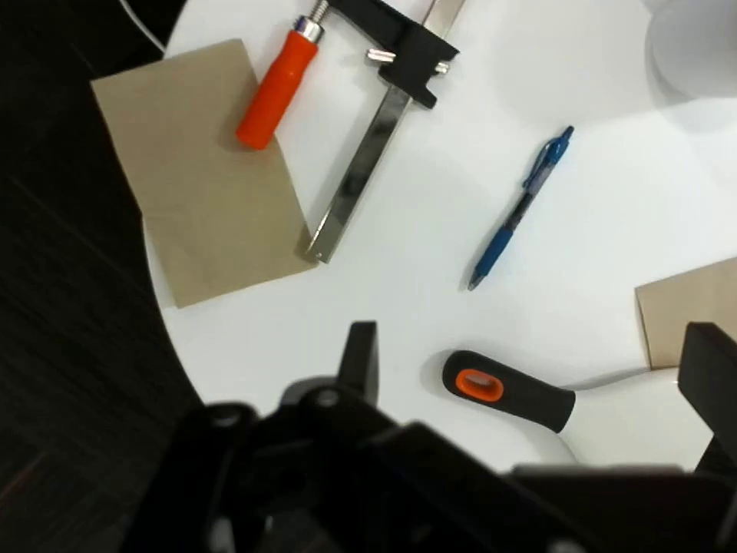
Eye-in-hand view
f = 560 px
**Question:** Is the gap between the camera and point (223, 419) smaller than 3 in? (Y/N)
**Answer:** N

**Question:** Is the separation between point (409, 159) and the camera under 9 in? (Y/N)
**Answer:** N

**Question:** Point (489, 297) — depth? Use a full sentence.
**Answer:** Looking through the camera, point (489, 297) is about 16.9 in away.

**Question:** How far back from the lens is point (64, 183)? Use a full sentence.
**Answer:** The camera's distance to point (64, 183) comes out to 44.8 in.

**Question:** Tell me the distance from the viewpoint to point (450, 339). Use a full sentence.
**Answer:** The z-distance from the camera to point (450, 339) is 17.2 in.

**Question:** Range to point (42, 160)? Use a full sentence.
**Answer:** The camera is separated from point (42, 160) by 44.3 in.

